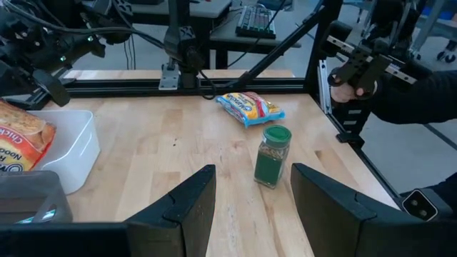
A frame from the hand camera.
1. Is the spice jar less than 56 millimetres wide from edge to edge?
Yes.
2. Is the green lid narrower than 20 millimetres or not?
No.
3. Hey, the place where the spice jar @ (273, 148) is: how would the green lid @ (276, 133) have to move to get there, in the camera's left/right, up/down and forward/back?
Left by 6 millimetres / down by 24 millimetres / back by 6 millimetres.
